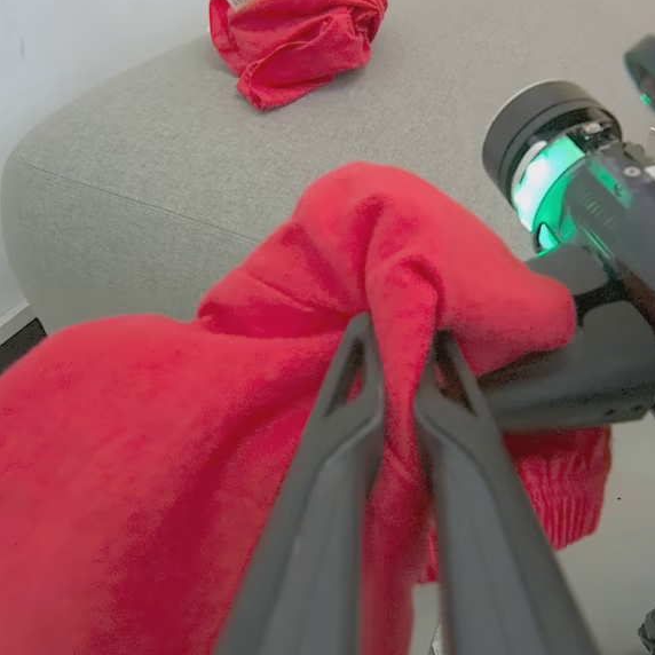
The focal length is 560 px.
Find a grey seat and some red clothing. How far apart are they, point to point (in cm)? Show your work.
Grey seat: at (162, 173), depth: about 46.1 cm
Red clothing: at (294, 33), depth: about 50.1 cm
Gap in the image plane: about 16.9 cm
Depth gap = 50.1 - 46.1 = 4.0 cm
Distance = sqrt(gap in the image plane^2 + depth gap^2) = sqrt(16.9^2 + 4.0^2) = 17.4 cm
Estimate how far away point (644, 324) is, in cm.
12.9
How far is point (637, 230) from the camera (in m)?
0.131
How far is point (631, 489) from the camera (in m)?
0.626
